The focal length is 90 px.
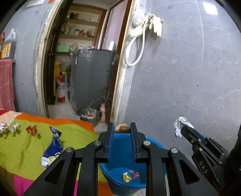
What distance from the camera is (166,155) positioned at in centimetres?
6.2

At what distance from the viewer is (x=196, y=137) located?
4.24 inches

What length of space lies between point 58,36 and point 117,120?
1537mm

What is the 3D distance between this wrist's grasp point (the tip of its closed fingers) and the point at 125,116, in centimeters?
91.4

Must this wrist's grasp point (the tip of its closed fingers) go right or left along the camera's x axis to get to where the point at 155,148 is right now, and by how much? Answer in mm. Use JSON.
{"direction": "right", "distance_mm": 29}

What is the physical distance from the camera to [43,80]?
0.503m

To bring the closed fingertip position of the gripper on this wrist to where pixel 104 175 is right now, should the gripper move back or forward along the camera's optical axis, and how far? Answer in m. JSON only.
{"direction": "forward", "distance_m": 0.072}

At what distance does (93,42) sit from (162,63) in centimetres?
166.4

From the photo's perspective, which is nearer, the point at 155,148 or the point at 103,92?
the point at 155,148

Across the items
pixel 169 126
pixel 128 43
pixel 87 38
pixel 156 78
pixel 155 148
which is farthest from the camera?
pixel 87 38

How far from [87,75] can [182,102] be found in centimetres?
97.9

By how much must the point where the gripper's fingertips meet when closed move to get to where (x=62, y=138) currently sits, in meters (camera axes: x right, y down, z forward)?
(-0.178, 0.075, 0.091)

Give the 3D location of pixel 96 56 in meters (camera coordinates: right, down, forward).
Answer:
(-0.287, -0.535, 0.971)

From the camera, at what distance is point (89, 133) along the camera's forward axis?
298mm

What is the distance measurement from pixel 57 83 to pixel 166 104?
5.188ft

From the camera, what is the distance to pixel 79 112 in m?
1.102

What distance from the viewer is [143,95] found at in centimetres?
79.0

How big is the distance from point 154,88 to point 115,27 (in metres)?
1.237

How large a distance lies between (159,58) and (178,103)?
1.200 ft

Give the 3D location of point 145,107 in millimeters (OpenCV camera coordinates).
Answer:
(211, 53, 780)

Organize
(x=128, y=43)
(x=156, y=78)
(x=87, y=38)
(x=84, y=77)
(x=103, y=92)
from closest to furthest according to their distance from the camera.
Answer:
(x=156, y=78)
(x=128, y=43)
(x=84, y=77)
(x=103, y=92)
(x=87, y=38)

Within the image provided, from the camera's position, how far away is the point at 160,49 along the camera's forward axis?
1.938 feet

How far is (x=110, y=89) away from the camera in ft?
3.207

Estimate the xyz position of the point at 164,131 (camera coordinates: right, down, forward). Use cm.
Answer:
(33.0, 22.4, 62.2)

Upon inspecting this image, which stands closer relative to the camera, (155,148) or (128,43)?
(155,148)

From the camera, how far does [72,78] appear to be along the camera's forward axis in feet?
3.717
